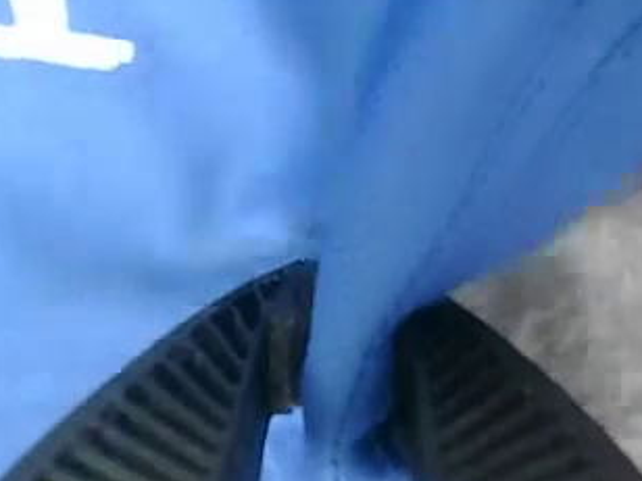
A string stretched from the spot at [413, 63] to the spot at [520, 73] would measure 1.3 cm.
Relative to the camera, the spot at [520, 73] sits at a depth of 11.2 cm.
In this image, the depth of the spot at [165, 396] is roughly 10.6 cm.
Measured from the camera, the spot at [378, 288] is 12.6 cm away.
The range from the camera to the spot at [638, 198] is 12.6 cm.
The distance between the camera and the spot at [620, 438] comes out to 15.3 cm.
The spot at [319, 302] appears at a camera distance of 12.6 cm.
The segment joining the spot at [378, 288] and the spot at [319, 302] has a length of 0.8 cm.
